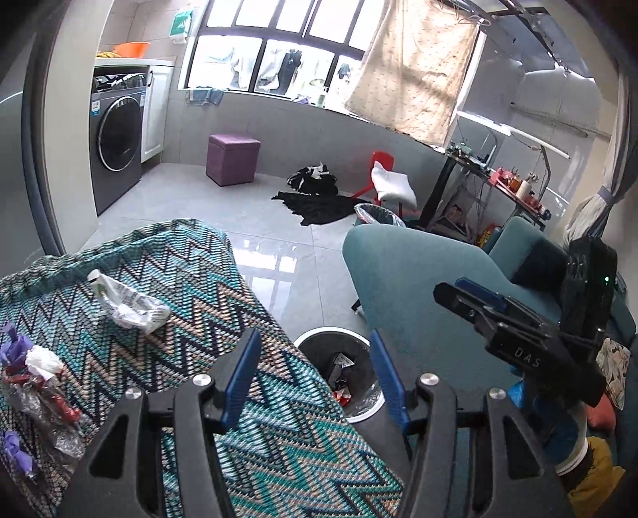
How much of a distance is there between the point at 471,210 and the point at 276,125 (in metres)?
1.90

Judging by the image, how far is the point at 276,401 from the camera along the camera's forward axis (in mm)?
238

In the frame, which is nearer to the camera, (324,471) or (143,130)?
(324,471)

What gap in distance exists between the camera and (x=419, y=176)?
2.09m

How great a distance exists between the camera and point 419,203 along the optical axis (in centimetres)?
226.2

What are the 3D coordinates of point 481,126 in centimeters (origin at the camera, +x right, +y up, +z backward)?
(139.9, 120.6, -145.1)

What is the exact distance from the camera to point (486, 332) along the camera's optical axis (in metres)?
0.13

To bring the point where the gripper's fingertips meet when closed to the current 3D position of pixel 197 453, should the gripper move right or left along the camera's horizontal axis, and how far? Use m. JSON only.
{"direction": "left", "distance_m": 0.030}

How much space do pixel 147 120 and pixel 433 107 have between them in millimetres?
2446

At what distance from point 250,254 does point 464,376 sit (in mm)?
1021

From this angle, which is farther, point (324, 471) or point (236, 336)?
point (236, 336)

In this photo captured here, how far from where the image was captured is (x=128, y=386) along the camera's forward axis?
187mm

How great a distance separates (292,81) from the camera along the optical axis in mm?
1755

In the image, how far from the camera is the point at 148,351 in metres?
0.23

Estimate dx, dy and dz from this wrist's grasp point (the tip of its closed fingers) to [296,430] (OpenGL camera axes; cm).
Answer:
(-1.9, -13.5, -8.5)

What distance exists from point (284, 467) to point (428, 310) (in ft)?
1.71

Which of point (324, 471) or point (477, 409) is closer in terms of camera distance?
point (477, 409)

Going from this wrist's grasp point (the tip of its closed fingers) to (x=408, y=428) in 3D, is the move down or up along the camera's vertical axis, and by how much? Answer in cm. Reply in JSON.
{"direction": "down", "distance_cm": 1.7}

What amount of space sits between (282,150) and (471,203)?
1767 mm

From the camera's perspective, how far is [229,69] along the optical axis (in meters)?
1.49

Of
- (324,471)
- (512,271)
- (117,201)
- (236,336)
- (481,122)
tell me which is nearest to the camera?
(324,471)

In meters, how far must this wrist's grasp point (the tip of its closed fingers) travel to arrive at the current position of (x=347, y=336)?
0.50

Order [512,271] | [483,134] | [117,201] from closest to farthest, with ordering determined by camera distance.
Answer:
1. [512,271]
2. [117,201]
3. [483,134]

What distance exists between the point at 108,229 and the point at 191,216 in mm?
521

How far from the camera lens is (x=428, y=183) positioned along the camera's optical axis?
2.14m

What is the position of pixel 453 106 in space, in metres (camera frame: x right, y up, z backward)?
(1.340, 1.574, -1.705)

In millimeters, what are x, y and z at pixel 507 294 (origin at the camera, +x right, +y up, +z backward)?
(761, -101, -748)
